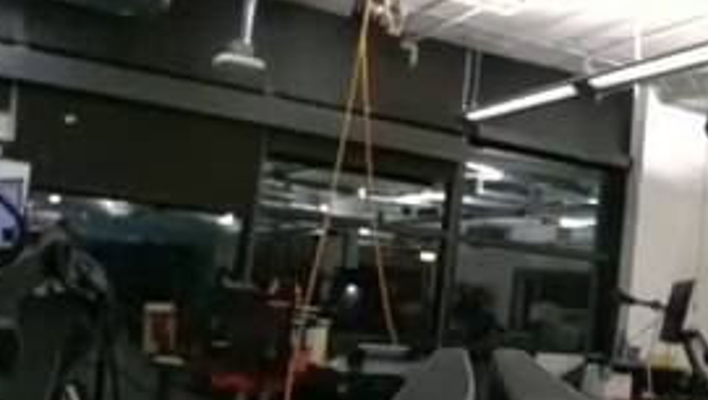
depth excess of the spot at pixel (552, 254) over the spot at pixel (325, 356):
0.70 m
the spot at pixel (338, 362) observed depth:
3.98 m
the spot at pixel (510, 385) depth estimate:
0.09 m
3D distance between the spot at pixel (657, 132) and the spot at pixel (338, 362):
2.10 m
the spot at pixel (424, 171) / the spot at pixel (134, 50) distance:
1.63 m
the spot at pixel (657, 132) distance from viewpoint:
4.47 m
